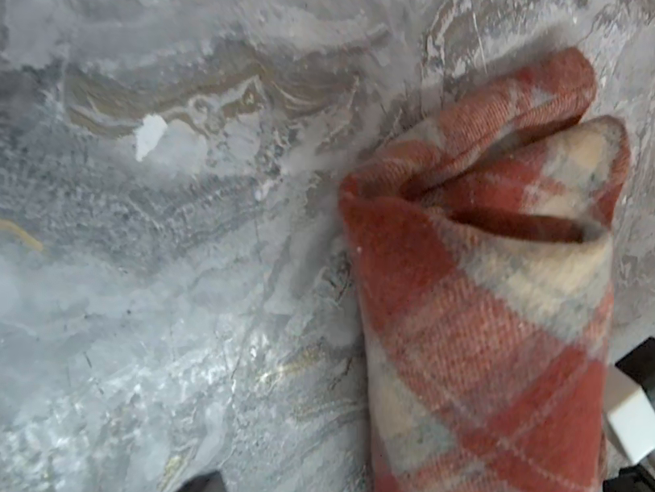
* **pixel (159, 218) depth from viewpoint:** 18.1cm
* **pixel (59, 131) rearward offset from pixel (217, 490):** 5.7cm
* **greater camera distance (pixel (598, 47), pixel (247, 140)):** pixel (598, 47)
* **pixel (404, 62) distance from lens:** 20.6cm
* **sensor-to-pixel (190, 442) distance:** 20.8cm
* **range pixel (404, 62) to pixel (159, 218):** 9.9cm
